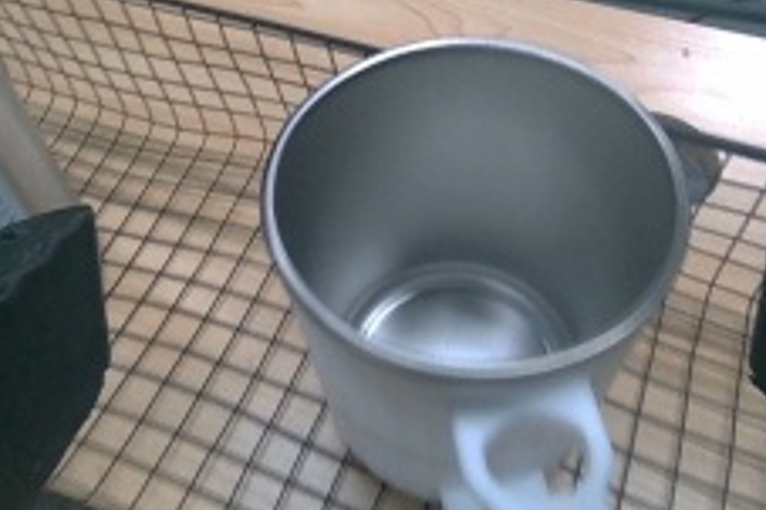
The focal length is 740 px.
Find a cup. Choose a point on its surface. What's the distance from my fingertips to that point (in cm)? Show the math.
Where the fingertips would meet: at (421, 238), depth ≈ 11.2 cm
Cup: at (477, 204), depth ≈ 21.1 cm
Ahead = object depth − fingertip depth = 21.1 − 11.2 = 9.9 cm
Right of the fingertips ≈ 2.4 cm
Down from the fingertips ≈ -0.4 cm
Total distance = √(ahead² + right² + down²) = √(9.9² + 2.4² + (-0.4)²) = 10.2 cm
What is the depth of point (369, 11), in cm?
34.9
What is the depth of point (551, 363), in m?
0.12
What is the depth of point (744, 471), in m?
0.21
